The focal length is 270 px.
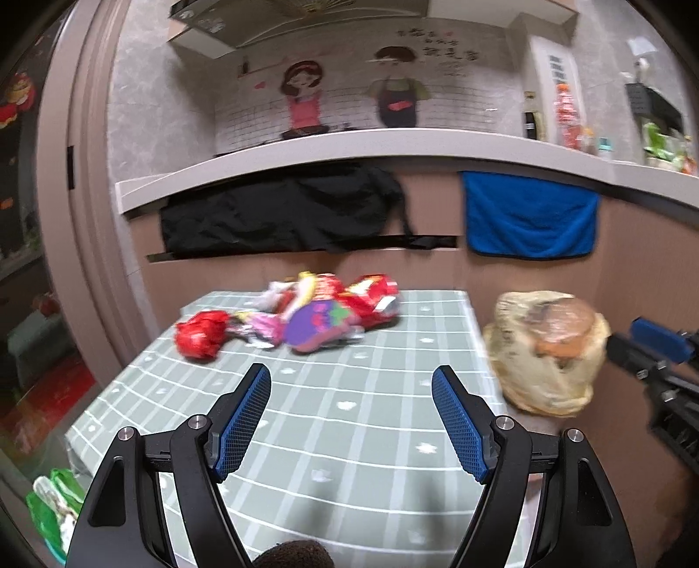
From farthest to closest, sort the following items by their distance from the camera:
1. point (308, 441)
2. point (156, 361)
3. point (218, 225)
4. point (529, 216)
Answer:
point (218, 225) → point (529, 216) → point (156, 361) → point (308, 441)

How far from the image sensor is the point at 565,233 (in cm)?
43.5

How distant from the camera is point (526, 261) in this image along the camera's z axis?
49.1cm

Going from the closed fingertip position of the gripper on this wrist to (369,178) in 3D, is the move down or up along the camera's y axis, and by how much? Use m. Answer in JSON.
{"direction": "up", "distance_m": 0.253}

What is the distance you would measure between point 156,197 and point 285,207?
402 millimetres

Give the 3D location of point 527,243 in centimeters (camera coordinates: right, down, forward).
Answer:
(36.9, -10.7, 46.4)

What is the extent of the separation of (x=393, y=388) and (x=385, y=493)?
14.3 cm

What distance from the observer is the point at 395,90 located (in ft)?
2.719

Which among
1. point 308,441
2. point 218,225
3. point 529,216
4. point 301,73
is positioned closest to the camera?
point 308,441

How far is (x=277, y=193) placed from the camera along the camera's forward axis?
51.5 centimetres

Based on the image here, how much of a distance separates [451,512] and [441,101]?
1188 mm

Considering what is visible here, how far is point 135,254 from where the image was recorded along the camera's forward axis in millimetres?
671

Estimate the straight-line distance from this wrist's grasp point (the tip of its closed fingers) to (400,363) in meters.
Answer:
0.250

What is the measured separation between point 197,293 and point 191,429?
730 millimetres

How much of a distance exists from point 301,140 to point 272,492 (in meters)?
0.547

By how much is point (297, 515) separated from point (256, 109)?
1328 mm

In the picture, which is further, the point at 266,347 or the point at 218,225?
the point at 218,225

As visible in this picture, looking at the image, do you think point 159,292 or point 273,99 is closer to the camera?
point 159,292

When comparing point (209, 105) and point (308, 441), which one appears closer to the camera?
point (308, 441)

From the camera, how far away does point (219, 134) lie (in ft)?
3.300

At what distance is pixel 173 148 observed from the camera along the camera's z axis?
766 millimetres

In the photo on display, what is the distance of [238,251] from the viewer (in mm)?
606

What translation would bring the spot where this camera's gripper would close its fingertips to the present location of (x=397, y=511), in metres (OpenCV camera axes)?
(0.041, 0.152, 0.044)

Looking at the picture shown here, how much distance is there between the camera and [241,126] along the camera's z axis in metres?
0.981

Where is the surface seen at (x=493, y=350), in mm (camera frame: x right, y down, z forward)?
(262, 101, 437)

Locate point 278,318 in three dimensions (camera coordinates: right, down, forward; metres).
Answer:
(-0.119, 0.039, 0.438)

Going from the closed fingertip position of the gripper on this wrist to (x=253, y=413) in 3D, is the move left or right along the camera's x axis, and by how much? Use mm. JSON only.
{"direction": "left", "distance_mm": 36}
